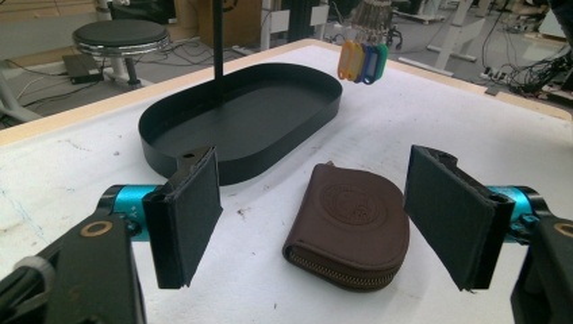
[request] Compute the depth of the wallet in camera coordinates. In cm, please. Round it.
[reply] 22
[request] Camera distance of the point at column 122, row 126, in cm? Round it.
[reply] 35
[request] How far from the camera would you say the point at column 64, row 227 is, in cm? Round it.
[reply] 23
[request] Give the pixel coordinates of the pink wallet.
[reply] Not in frame.
